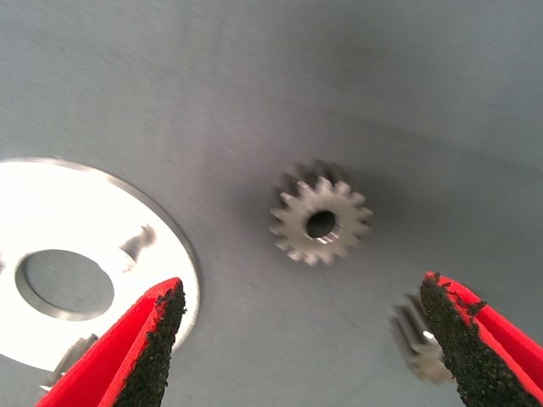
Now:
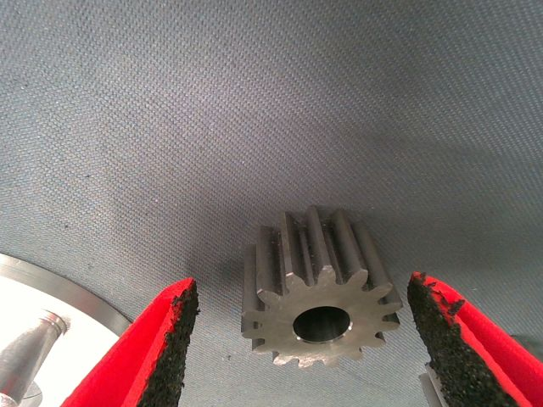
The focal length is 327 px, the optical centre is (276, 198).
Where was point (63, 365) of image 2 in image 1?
[141, 271]
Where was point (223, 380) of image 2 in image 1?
[245, 308]
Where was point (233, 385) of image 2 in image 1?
[252, 314]
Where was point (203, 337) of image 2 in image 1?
[239, 263]
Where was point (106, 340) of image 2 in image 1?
[177, 252]
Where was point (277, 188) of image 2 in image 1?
[304, 150]
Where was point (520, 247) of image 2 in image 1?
[453, 208]
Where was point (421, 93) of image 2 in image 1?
[388, 100]
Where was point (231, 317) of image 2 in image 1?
[261, 247]
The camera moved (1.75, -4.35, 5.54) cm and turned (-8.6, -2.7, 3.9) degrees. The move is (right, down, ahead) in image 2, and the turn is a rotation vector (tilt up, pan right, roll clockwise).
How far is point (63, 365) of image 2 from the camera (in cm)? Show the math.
In image 1: (141, 271)
Lens distortion: small
Without the rotation = (141, 271) rotated by (8.6, 2.7, -3.9) degrees = (165, 228)
Shift in y = 228 − 365 = -137 px
Pixels from centre = 228 − 198 = 30 px
Depth = (focal length × move down − pixels from centre × move ahead) / shift = (327 × (-4.35) − 30 × 5.54) / (-137) = (-1422.45 − 166.2) / (-137) = -1588.65 / (-137) = 11.6 cm
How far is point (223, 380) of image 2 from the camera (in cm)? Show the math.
In image 1: (245, 308)
Lens distortion: small
Without the rotation = (245, 308) rotated by (8.6, 2.7, -3.9) degrees = (267, 257)
Shift in y = 257 − 380 = -123 px
Pixels from centre = 257 − 198 = 59 px
Depth = (focal length × move down − pixels from centre × move ahead) / shift = (327 × (-4.35) − 59 × 5.54) / (-123) = (-1422.45 − 326.86) / (-123) = -1749.31 / (-123) = 14.2 cm
